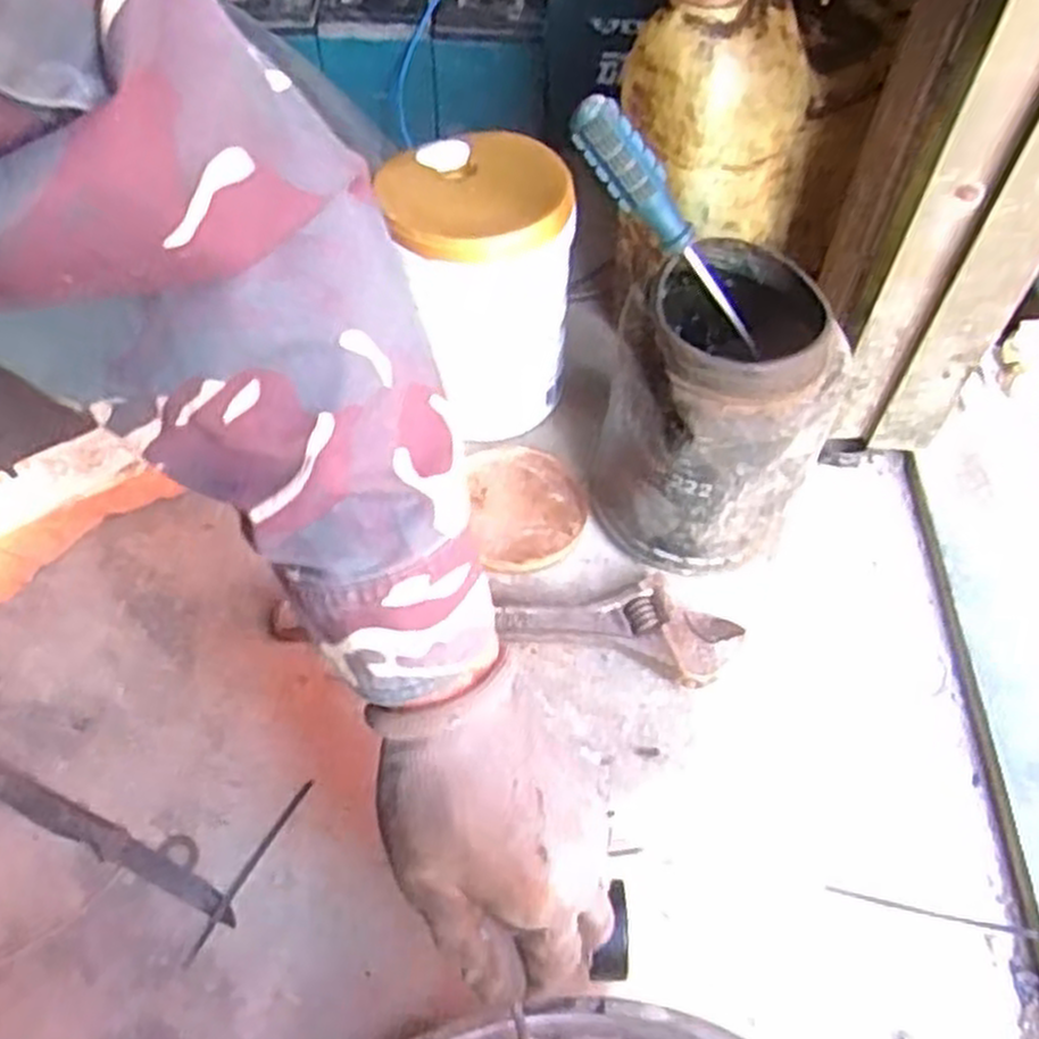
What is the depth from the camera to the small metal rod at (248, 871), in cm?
49.6
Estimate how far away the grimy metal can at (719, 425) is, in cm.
56.5
